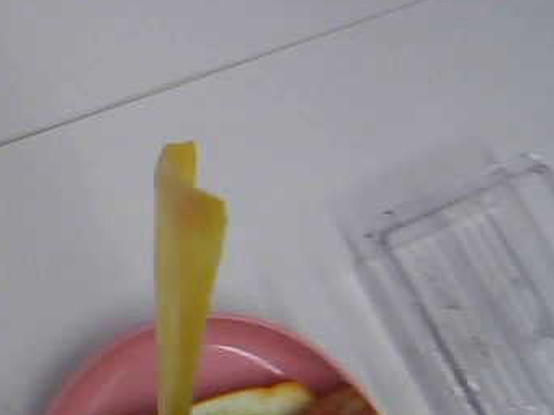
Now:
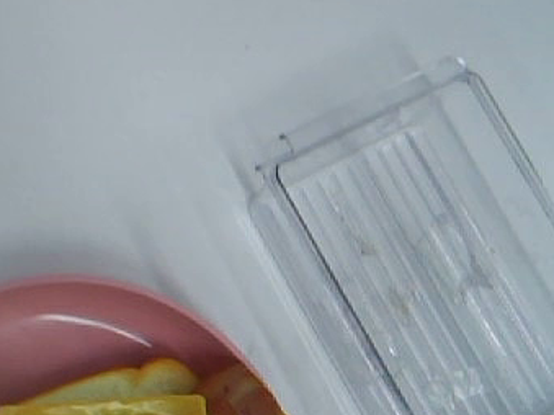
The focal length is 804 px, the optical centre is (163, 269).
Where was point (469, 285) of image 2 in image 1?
[540, 336]
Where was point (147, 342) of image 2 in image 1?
[275, 368]
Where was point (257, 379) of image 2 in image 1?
[363, 399]
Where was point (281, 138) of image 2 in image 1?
[386, 213]
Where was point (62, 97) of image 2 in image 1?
[208, 177]
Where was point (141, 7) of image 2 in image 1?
[269, 108]
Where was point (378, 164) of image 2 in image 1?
[461, 234]
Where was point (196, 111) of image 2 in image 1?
[312, 189]
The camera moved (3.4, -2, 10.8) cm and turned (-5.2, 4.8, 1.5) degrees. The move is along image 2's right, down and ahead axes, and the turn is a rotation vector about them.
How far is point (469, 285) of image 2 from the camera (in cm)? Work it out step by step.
Match in image 1: (540, 336)
Lens distortion: small
With the camera's turn undone = (540, 336) rotated by (5.2, -4.8, -1.5) degrees = (460, 253)
Shift in y = 253 - 285 = -32 px
Pixels from centre = 253 - 269 = -16 px
Depth = (focal length · move down - pixels from centre · move ahead) / shift = (804 · (-2) - (-16) · 10.8) / (-32) = (-1608 - (-172.8)) / (-32) = -1435.2 / (-32) = 44.9 cm
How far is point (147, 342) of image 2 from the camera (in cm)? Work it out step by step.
Match in image 1: (275, 368)
Lens distortion: small
With the camera's turn undone = (275, 368) rotated by (5.2, -4.8, -1.5) degrees = (208, 292)
Shift in x = 208 - 147 = 61 px
Pixels from centre = 208 - 163 = 45 px
Depth = (focal length · move right - pixels from centre · move ahead) / shift = (804 · 3.4 - 45 · 10.8) / 61 = (2733.6 - 486) / 61 = 2247.6 / 61 = 36.8 cm
